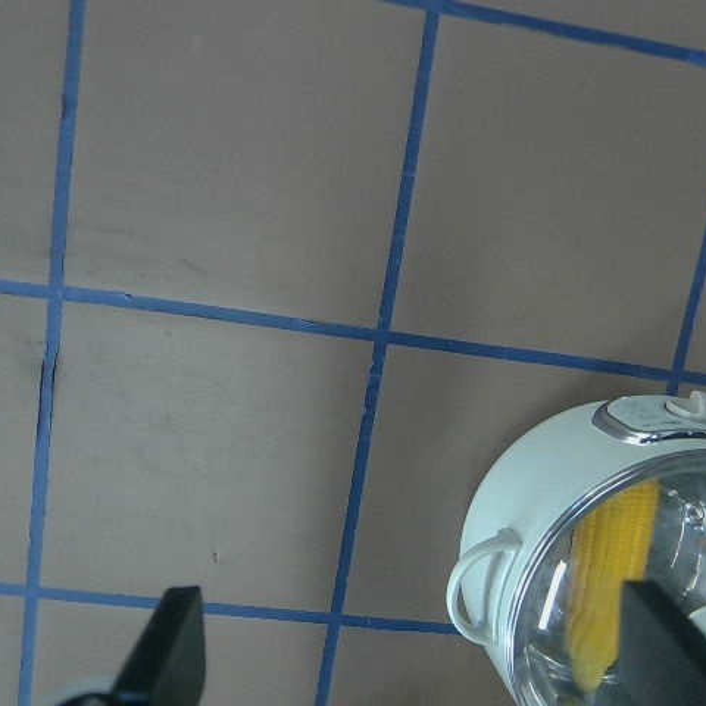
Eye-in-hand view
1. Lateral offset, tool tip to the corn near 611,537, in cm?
16.4 cm right
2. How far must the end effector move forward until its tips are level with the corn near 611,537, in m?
approximately 0.296 m
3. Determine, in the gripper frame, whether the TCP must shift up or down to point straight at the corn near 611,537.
down
